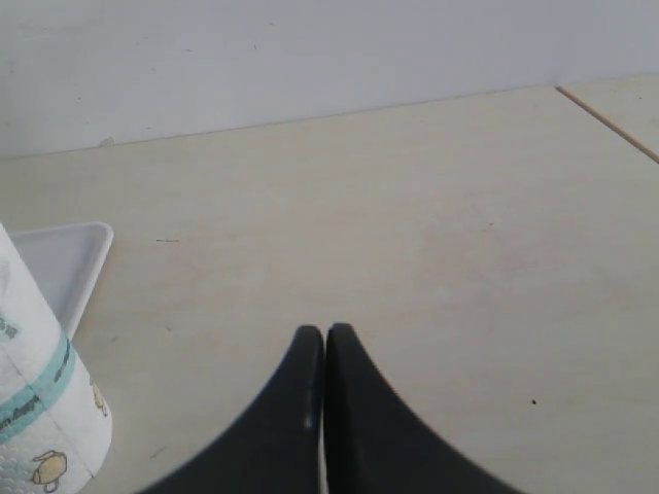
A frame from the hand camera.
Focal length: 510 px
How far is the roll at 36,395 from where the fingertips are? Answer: 199 mm.
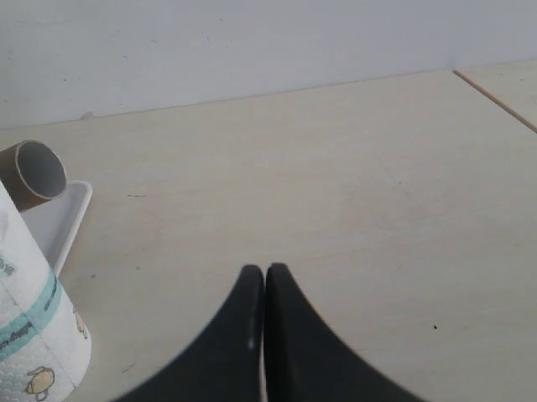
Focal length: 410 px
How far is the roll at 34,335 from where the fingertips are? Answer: 205 mm.
